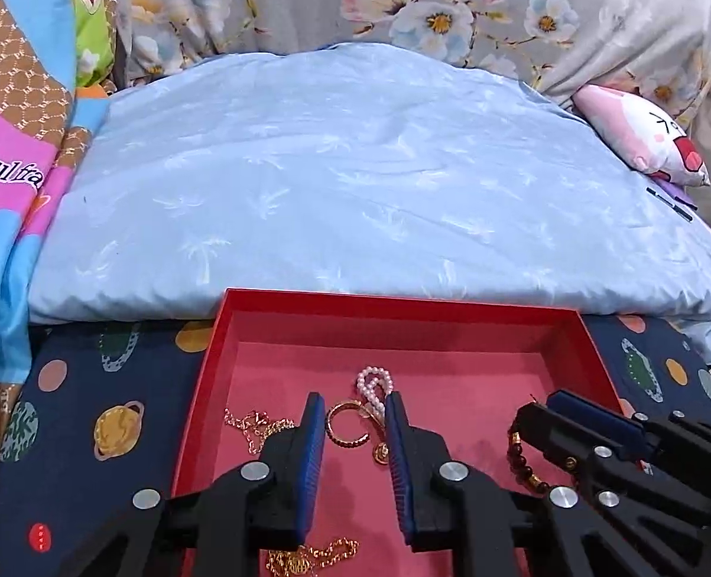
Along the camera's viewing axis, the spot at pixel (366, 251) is 11 in out.
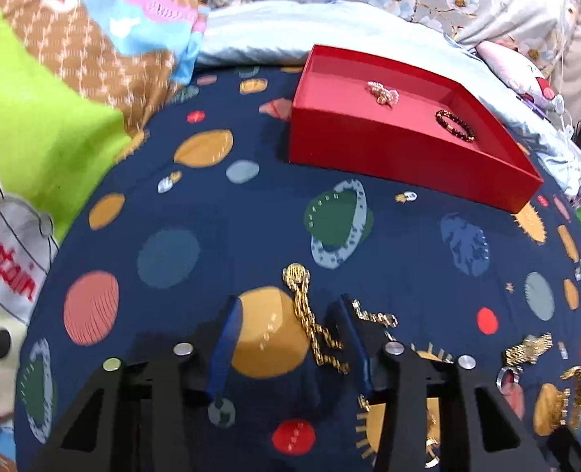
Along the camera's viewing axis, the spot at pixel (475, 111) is 10 in out.
